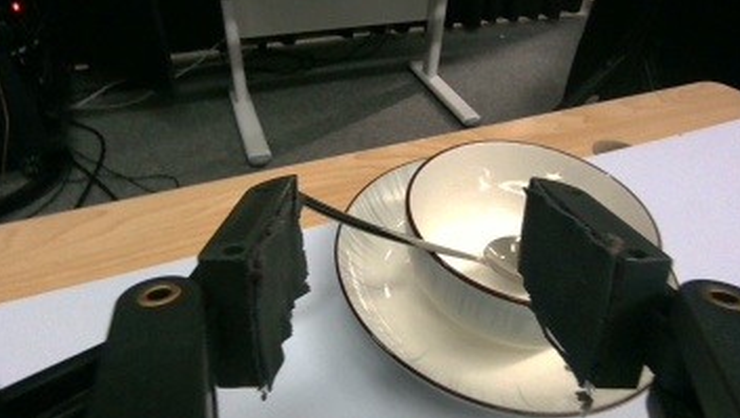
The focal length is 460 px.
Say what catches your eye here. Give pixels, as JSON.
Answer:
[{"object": "spoon handle", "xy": [377, 227]}]

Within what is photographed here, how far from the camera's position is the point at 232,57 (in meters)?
1.480

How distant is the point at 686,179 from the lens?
35.8 cm

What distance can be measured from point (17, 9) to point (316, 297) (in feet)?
5.404

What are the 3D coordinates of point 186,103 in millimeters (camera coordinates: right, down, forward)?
(-673, -385, 1647)

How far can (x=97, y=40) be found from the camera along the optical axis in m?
1.540

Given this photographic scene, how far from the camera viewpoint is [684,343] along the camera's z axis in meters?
0.064

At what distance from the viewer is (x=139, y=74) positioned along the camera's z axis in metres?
1.475

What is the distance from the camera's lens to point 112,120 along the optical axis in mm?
1535

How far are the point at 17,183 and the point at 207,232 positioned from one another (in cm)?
125.7

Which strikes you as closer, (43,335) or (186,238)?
(43,335)

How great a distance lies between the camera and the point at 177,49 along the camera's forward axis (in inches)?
72.07

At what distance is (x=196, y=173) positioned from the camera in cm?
133.9

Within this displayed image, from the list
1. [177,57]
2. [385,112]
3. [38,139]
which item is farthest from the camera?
[177,57]

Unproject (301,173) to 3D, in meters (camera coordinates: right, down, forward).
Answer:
(-0.056, -0.030, 0.374)

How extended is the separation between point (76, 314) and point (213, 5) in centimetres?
184.9
